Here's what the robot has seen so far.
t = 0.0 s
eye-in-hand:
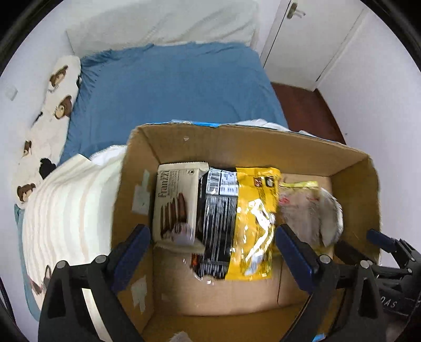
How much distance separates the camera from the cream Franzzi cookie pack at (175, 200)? 19.1 cm
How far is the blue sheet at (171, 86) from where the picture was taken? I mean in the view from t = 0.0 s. 68.5 cm
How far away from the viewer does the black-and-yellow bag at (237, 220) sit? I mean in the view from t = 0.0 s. 18.9 cm
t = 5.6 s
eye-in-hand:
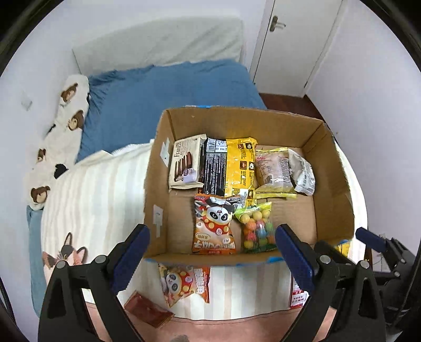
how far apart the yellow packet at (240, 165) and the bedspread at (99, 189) 29.6 cm
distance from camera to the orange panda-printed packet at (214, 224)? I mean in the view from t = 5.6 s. 26.6 cm
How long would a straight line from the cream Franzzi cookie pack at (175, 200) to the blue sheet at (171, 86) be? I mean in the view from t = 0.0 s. 70.8 cm
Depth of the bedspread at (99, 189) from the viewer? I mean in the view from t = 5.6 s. 28.3 cm
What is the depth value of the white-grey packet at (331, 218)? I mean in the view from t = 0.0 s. 17.5 cm
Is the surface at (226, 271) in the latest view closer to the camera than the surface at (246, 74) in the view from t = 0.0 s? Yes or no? yes
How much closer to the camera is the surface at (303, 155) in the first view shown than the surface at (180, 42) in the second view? 71.4 cm
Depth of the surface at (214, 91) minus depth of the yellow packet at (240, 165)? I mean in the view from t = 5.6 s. 59.2 cm
